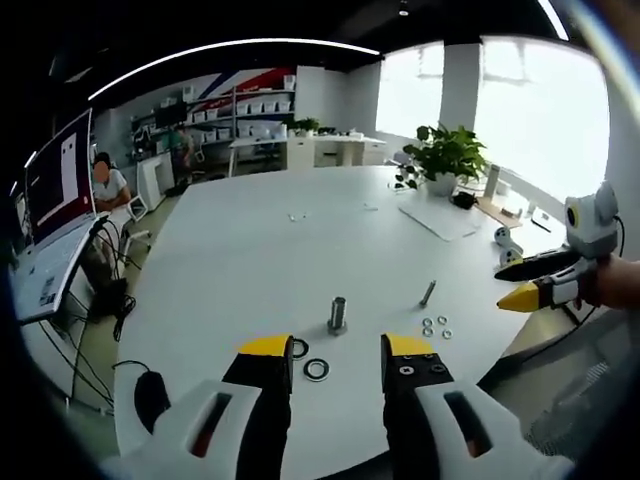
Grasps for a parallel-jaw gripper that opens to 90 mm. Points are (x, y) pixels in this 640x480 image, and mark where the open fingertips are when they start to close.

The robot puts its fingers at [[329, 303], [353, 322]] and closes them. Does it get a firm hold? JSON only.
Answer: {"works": true}

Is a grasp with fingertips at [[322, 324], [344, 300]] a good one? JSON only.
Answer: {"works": true}

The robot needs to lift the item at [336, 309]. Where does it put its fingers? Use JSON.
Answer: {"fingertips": [[327, 317], [348, 313]]}

